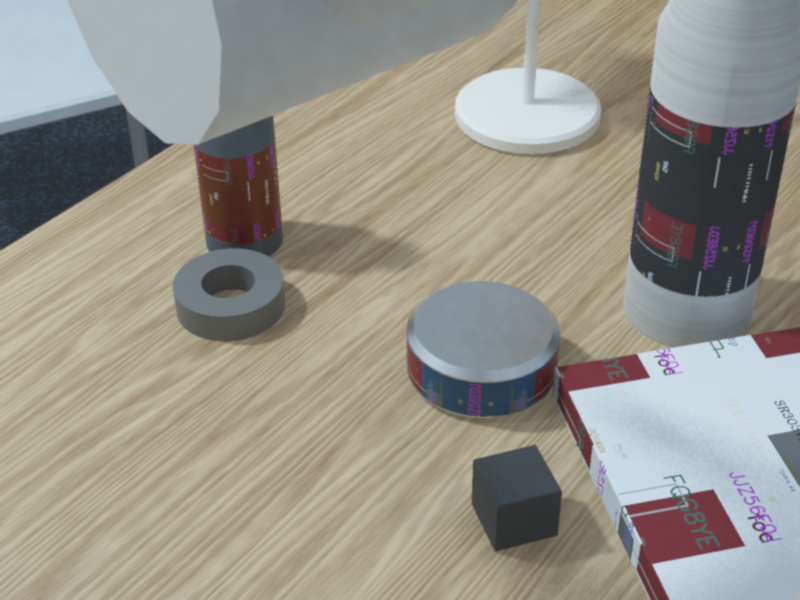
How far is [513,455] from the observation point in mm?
656

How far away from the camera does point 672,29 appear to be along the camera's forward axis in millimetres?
667

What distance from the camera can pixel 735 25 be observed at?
646mm

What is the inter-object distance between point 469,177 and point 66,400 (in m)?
0.321

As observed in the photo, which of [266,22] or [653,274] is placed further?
[653,274]

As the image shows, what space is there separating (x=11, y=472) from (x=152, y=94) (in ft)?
1.274

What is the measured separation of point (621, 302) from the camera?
80.2cm

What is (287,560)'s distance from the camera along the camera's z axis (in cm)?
64.8

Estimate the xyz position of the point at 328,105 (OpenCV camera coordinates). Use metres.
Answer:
(-0.053, -0.144, 0.986)

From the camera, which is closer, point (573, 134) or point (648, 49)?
point (573, 134)

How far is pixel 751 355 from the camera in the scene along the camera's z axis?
0.730 m

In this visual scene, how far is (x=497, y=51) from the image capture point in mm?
1048

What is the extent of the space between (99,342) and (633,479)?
0.321 meters

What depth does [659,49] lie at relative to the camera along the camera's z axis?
0.681 metres

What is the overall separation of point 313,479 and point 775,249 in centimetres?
34.5

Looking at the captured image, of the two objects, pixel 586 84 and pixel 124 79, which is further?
pixel 586 84

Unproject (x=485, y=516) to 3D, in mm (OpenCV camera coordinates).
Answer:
(42, 107, 654)
